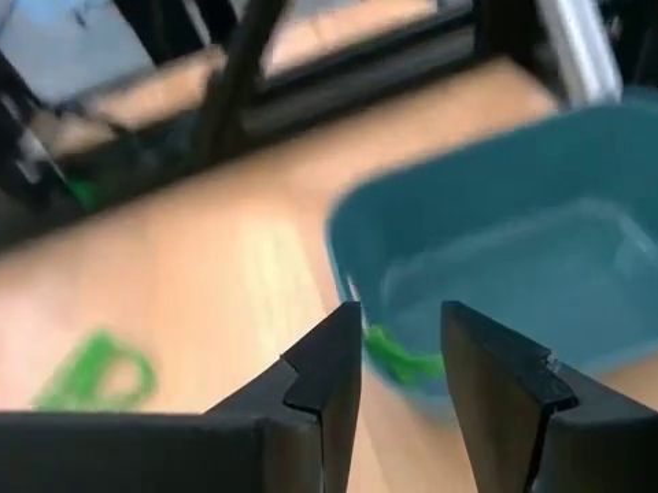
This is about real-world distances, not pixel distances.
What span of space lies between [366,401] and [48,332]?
0.20 meters

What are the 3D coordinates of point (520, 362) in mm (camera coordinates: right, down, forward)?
(31, 19, 70)

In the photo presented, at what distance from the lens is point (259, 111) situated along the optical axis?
32.7cm

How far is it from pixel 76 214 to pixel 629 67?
43.7cm

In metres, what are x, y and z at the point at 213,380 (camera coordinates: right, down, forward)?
(-0.057, 0.066, 0.223)

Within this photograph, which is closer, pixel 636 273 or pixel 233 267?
pixel 636 273

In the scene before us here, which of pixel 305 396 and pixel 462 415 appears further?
pixel 462 415

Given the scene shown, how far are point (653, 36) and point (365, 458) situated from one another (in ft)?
1.21

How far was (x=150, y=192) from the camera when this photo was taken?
321 millimetres

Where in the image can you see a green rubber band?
[394,358]

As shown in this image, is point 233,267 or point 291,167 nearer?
point 233,267

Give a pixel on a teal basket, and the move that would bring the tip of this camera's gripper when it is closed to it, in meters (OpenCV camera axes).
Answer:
(568, 260), offset (0.096, -0.013, 0.096)

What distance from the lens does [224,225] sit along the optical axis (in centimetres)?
28.8

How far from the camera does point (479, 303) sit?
0.20 metres

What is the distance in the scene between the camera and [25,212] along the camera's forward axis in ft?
1.03

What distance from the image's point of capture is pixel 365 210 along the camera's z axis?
0.20 meters

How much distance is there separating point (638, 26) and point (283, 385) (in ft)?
1.30

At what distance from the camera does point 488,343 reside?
77mm

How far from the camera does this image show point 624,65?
0.34 m
